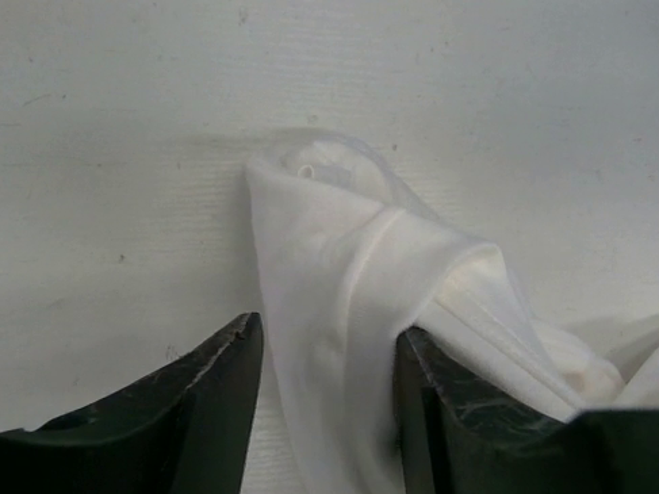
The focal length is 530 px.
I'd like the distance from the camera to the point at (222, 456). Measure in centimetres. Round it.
11 cm
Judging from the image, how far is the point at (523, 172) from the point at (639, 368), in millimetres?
117 mm
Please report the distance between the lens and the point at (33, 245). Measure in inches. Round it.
9 in
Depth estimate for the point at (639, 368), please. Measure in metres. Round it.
0.26 m
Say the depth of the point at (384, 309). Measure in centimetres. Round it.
14 cm
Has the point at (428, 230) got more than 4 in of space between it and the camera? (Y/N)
Y
